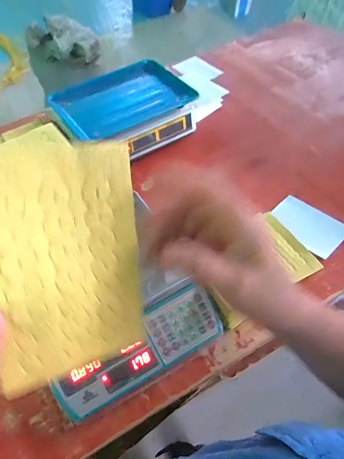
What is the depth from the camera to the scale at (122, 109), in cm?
80.2
